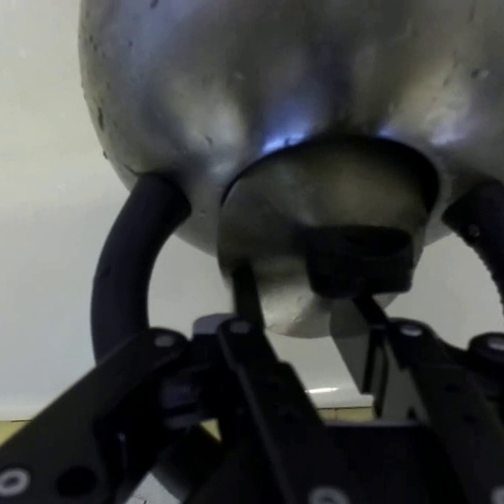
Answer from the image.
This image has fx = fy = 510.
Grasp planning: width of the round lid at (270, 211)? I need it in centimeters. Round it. Approximately 6 centimeters.
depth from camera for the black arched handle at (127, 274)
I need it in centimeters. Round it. Approximately 14 centimeters.
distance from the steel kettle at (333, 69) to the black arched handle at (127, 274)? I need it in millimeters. Approximately 74 millimeters.
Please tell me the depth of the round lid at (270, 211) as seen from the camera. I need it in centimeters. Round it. Approximately 14 centimeters.
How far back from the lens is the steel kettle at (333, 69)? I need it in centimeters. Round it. Approximately 12 centimeters.
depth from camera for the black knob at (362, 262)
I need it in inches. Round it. Approximately 5 inches.
